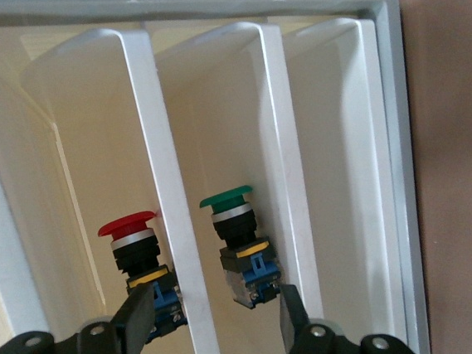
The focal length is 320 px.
Q: up or down, gripper frame, gripper line to the button at (x=138, y=251), how far
A: Up: 2.2 cm.
Q: Approach-axis distance from fingertips to the button at (x=138, y=251), please.
A: Around 2.9 cm.
Q: Does aligning the hand with the button at (x=138, y=251) involve moving right? (Y/N)
A: N.
Q: Robot, how far are your fingertips from the drawer at (x=176, y=235)?
A: Around 4.8 cm.
